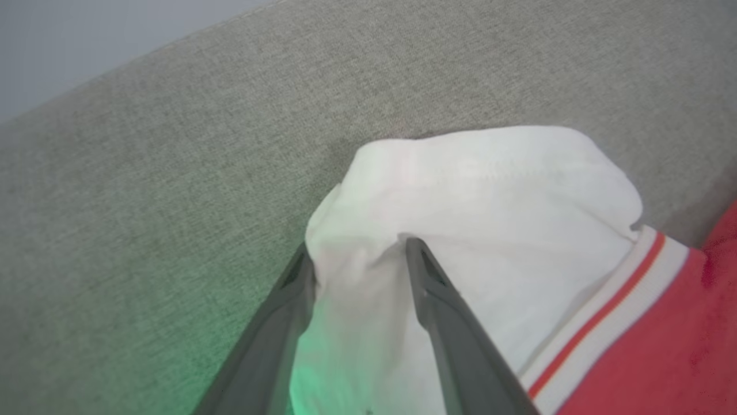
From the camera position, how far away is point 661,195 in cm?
12.4

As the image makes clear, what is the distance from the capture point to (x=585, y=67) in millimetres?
134

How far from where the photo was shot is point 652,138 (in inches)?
5.02

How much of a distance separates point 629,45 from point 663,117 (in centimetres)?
4.1

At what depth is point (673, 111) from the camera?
13.2cm

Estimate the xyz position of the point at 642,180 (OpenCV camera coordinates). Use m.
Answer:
(0.128, -0.008, 0.123)

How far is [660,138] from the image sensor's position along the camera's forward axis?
0.128 meters

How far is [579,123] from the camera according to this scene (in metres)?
0.129

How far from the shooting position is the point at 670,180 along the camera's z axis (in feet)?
0.411

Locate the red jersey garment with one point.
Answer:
(489,202)

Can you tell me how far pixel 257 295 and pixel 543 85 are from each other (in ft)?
0.514

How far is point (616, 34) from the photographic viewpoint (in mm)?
138

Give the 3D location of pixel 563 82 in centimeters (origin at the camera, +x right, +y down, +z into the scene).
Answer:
(9.7, -5.6, 13.3)
